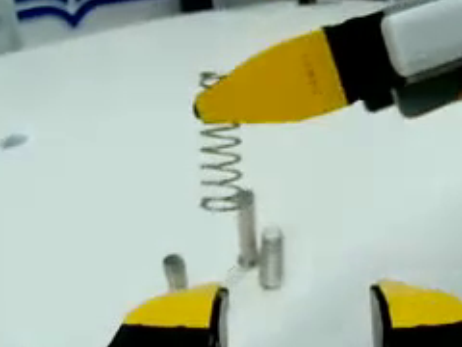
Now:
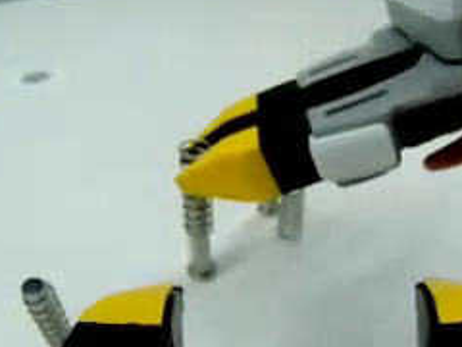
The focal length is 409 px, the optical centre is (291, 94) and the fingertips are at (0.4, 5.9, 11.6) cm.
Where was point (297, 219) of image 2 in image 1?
[278, 268]
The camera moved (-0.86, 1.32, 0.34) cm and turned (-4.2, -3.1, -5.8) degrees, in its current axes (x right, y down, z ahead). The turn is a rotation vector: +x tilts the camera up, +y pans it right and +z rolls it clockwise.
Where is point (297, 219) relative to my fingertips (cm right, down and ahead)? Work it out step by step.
Same point in image 1: (278, 268)
Lens distortion: too large to triangulate
Depth by eye ≈ 25.8 cm
Right of the camera ≈ 0.4 cm
Down from the camera ≈ 8.2 cm
From the fingertips = (right, down, depth) - fingertips = (0.4, 8.2, 25.8) - (0.4, 5.9, 11.6) = (0.0, 2.3, 14.2) cm
Would closing now pinch that exact spot? no
